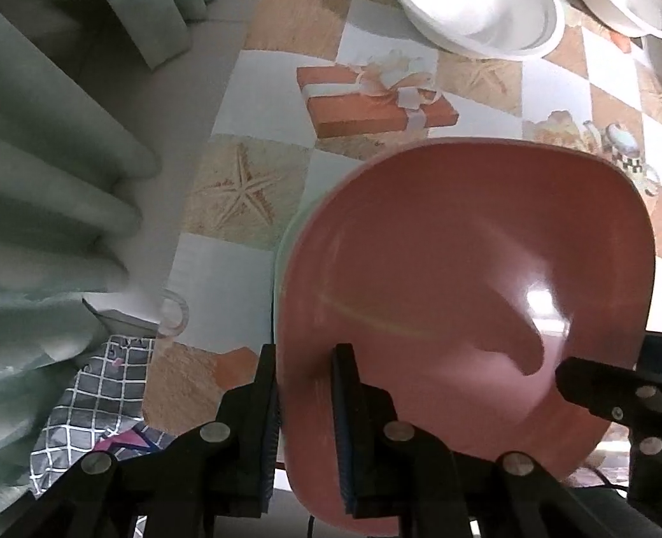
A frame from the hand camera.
<question>Tell me the distance from the camera to pixel x=534, y=167. (in metres)</question>
<answer>0.111 m</answer>
<question>Judging from the image, how far is pixel x=92, y=59 from pixel x=357, y=351, in metres?</question>
<answer>1.030 m</answer>
<question>How far is pixel x=463, y=396 from pixel x=415, y=42, in metres?</question>
<answer>0.216 m</answer>
<question>Looking at this photo, what's the depth of pixel x=415, y=42, in metres?</question>
<answer>0.224 m</answer>
<question>Looking at this photo, would you say pixel x=37, y=407 is nearer to the camera than pixel x=463, y=396?</question>
<answer>nope</answer>
<question>Need to know if pixel x=357, y=351 is further from the camera than pixel x=92, y=59.</question>
<answer>nope</answer>
